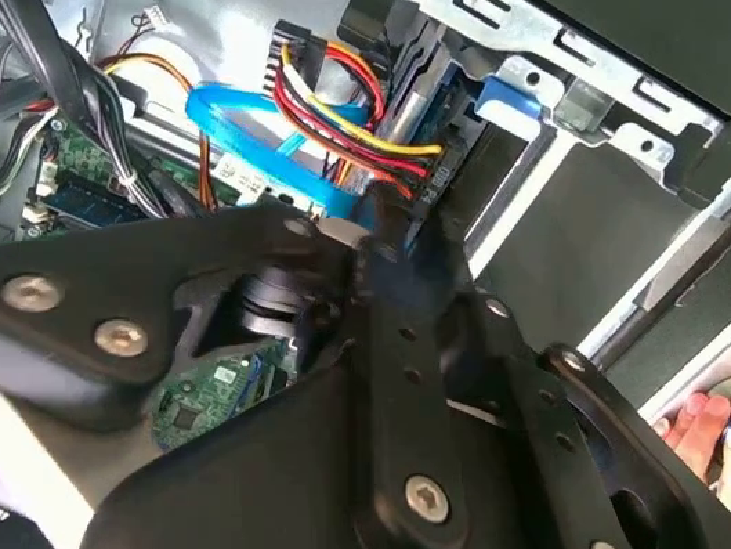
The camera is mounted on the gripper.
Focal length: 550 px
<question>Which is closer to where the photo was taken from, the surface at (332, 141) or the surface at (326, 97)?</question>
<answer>the surface at (332, 141)</answer>
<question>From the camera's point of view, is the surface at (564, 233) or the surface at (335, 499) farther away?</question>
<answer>the surface at (564, 233)</answer>
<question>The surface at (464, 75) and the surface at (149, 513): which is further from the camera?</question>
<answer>the surface at (464, 75)</answer>
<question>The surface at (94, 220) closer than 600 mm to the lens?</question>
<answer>yes</answer>
